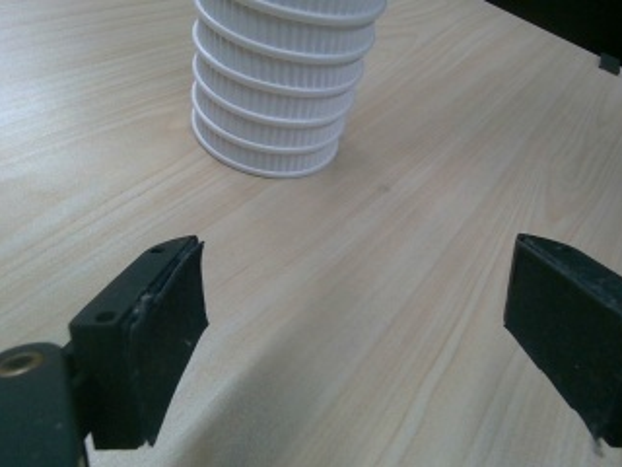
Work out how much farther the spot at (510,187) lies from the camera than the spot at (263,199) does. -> The depth gap between the spot at (263,199) and the farther spot at (510,187) is 5.3 centimeters.
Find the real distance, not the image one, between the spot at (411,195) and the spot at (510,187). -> Between the spot at (411,195) and the spot at (510,187), the distance is 7.1 centimeters.
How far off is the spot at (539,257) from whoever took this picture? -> Measured from the camera, the spot at (539,257) is 8.5 centimeters away.
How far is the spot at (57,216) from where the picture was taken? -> The spot at (57,216) sits 16.2 centimeters from the camera.
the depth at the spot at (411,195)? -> The camera is separated from the spot at (411,195) by 21.9 centimeters.
